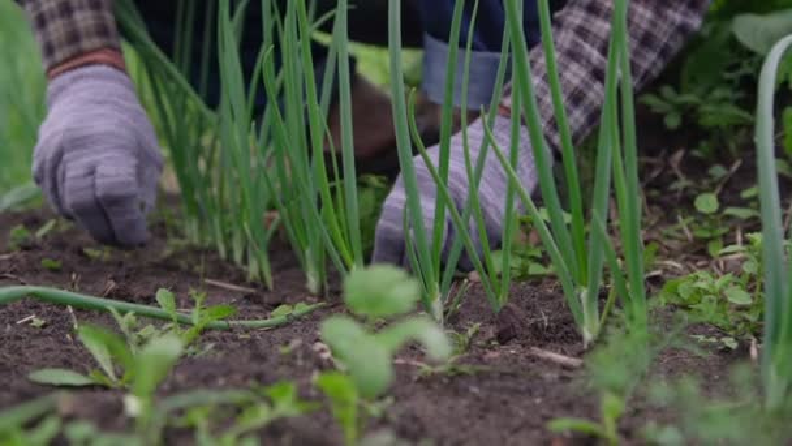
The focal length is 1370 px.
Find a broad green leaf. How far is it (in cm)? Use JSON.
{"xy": [358, 355], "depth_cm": 59.8}
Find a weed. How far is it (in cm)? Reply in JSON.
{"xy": [384, 341], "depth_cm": 60.5}
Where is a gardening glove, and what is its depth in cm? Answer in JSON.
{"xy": [98, 154], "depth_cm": 112.7}
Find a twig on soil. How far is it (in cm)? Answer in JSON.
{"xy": [556, 357], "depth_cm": 79.3}
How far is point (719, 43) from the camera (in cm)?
134.5
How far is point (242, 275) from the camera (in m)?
1.19
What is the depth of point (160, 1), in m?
1.41
